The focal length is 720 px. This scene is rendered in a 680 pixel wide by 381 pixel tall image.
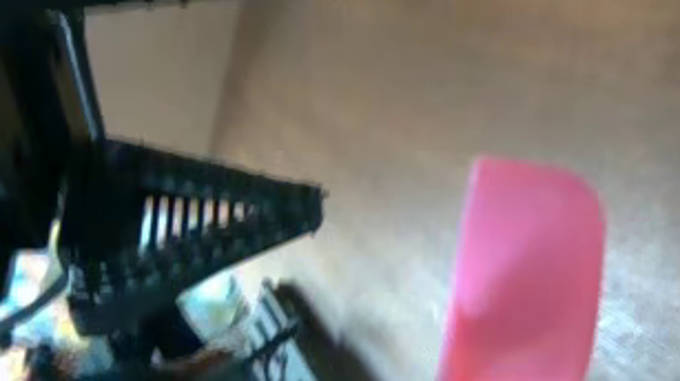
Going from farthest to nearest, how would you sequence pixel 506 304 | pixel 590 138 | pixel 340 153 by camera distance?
pixel 340 153
pixel 590 138
pixel 506 304

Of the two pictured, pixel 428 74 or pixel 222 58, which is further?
pixel 222 58

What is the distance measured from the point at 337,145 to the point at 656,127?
0.308 meters

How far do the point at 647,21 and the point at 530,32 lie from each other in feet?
0.249

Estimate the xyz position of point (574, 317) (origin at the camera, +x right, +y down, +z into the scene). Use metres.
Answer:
(0.033, 0.018, 0.099)

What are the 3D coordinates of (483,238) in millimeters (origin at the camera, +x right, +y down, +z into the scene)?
(21, 7, 102)

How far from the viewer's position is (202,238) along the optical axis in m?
0.228

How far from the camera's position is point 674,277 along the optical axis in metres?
0.236

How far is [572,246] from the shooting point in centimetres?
10.1

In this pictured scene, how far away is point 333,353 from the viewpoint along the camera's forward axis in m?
0.491

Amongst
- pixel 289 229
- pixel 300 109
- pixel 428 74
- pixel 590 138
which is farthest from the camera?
pixel 300 109

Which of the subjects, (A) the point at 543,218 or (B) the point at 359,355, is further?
(B) the point at 359,355

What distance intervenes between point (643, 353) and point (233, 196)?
0.500 ft

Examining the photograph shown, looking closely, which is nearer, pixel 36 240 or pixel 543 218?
pixel 543 218

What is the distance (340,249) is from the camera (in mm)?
505

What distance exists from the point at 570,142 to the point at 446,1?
0.155 metres

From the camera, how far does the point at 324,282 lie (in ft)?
1.710

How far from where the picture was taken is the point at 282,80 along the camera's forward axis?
0.688m

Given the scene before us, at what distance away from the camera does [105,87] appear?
33.85 inches

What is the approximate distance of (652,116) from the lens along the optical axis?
0.257m

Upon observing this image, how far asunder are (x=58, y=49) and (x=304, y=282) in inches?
14.45

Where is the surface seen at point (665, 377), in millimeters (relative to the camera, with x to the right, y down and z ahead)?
(112, 65, 234)

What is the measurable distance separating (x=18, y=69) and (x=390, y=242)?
0.877 ft
